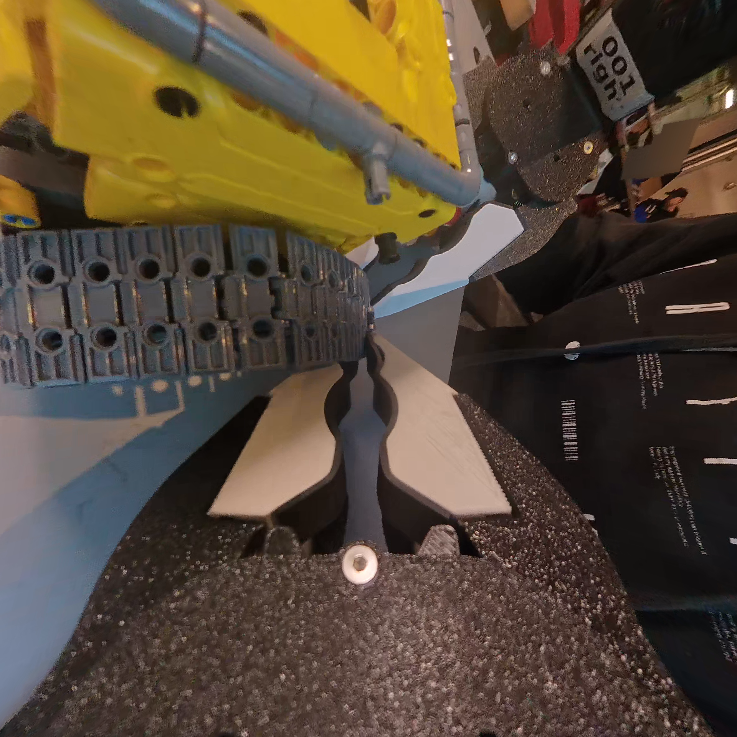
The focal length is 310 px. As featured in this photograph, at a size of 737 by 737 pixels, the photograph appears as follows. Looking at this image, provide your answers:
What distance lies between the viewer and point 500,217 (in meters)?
0.163

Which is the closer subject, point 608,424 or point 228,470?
point 228,470

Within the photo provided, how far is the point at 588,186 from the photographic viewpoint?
2753 millimetres

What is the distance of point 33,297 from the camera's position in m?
0.071

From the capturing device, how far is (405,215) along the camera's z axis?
0.284 ft

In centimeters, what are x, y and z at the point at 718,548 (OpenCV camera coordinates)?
(20.2, 10.4, 17.8)

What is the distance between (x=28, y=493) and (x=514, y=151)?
24.2cm

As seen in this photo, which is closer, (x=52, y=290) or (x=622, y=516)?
(x=52, y=290)

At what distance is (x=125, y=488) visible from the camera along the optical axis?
0.383 ft

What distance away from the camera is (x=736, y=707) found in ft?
0.546

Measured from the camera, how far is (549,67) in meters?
0.152

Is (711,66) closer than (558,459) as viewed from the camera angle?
Yes

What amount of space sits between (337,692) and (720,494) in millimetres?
262

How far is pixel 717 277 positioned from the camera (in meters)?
0.245

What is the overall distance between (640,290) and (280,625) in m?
0.358

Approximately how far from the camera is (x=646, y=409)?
22.2cm

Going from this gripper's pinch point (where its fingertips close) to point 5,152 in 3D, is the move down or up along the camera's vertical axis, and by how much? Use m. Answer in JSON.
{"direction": "up", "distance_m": 0.033}

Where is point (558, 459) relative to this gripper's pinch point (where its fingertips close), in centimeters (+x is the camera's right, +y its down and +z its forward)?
(14.3, 8.3, 8.0)

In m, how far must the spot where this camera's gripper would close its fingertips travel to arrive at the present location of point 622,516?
0.207

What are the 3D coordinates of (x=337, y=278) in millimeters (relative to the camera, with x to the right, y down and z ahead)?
(-10, -28, 97)

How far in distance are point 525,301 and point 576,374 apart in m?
0.190

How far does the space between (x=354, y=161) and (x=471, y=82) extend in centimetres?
14.1

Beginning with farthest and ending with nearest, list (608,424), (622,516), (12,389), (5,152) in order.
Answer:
(608,424), (622,516), (12,389), (5,152)

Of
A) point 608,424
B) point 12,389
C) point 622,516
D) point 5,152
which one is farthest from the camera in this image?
point 608,424

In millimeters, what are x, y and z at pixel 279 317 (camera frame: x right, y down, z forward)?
(-23, -13, 80)

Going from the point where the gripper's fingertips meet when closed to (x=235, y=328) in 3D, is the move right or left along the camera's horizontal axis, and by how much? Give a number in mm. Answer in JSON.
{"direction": "left", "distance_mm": 32}

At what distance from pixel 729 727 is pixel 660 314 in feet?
0.839
